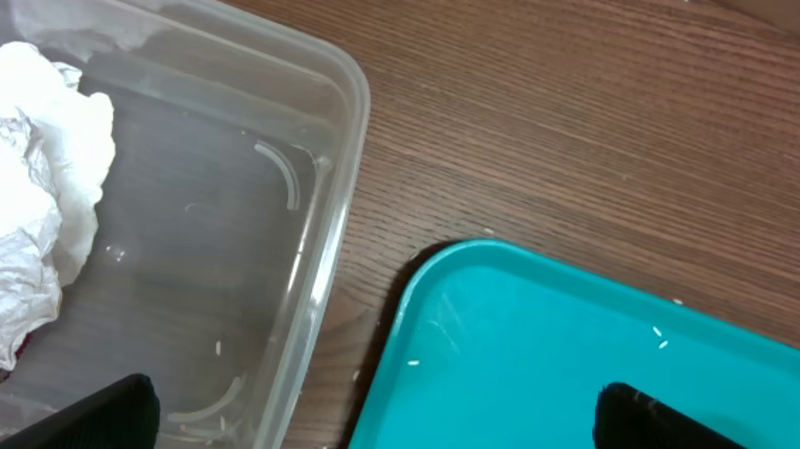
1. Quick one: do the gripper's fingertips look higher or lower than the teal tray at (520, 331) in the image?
lower
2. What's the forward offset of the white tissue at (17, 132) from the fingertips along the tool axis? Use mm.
114mm
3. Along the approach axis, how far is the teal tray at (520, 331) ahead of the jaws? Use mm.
141mm
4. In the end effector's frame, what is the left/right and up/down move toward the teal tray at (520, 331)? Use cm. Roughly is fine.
8cm right; 9cm down
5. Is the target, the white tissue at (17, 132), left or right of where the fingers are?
left
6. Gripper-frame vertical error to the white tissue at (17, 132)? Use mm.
30mm up
